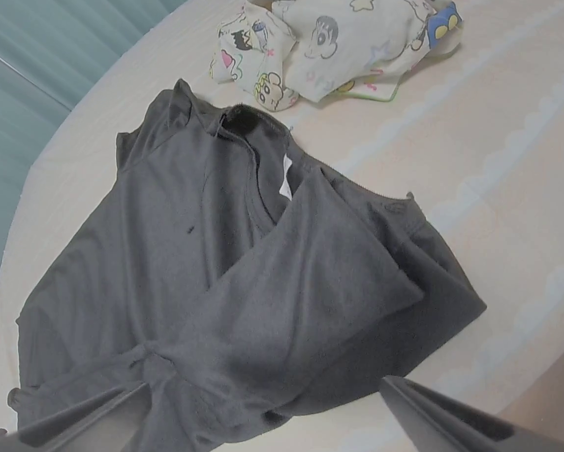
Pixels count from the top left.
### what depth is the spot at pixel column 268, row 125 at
The camera depth at the spot at pixel column 268, row 125 is 22.0 centimetres.

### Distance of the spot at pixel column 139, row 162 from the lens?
The camera sees the spot at pixel column 139, row 162 at a depth of 30.9 centimetres.

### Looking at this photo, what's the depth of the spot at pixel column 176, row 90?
The z-distance from the camera to the spot at pixel column 176, row 90 is 28.5 centimetres.

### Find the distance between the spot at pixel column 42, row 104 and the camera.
The distance from the camera to the spot at pixel column 42, row 104 is 102.2 centimetres.

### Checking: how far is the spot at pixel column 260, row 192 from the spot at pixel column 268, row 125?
The direct distance between the spot at pixel column 260, row 192 and the spot at pixel column 268, row 125 works out to 6.5 centimetres.

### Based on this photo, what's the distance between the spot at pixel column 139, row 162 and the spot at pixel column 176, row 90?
The segment joining the spot at pixel column 139, row 162 and the spot at pixel column 176, row 90 has a length of 10.6 centimetres.

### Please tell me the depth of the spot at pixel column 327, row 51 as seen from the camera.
The range from the camera to the spot at pixel column 327, row 51 is 18.6 centimetres.

